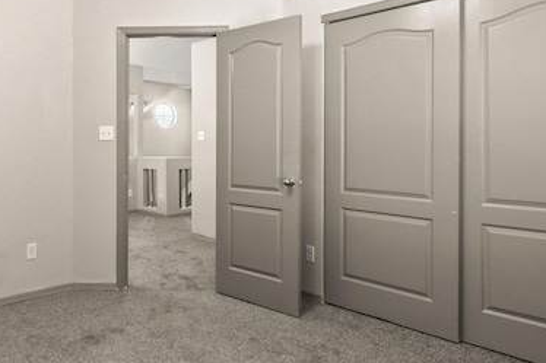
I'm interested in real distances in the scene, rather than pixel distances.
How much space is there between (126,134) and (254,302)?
157cm

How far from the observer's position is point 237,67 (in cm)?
312

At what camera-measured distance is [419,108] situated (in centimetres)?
272

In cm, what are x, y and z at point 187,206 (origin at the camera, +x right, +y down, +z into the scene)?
(-139, 39, 700)

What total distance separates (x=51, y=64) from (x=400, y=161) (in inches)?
100

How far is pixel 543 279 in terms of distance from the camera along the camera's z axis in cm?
242

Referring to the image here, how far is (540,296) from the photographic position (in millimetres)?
2432

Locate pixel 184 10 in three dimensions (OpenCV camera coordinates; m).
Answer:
(-0.68, -1.31, 3.23)

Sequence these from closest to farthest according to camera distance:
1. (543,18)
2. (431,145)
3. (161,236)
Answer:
(543,18) → (431,145) → (161,236)

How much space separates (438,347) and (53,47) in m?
3.20

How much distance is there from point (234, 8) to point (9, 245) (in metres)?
2.39

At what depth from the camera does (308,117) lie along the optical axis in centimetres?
321

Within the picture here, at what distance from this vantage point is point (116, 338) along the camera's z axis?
2.50m

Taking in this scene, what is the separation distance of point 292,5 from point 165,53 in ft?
13.2

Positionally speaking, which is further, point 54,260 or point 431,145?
point 54,260

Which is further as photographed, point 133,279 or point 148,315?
point 133,279

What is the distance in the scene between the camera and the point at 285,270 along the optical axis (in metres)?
3.01

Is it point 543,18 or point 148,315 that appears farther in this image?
point 148,315

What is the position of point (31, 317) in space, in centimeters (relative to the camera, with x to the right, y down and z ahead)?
(-157, 88, 277)

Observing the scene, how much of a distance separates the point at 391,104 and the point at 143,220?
443 centimetres

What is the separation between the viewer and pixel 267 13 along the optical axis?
3.28 metres

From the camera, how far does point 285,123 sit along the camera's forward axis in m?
2.94

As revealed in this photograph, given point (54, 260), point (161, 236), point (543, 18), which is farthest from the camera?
point (161, 236)
